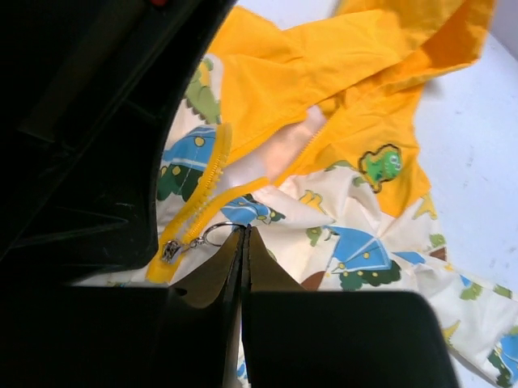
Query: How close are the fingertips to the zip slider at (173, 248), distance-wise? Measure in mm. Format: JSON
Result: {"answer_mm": 34}
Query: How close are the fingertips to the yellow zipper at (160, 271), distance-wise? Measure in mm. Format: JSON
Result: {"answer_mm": 43}
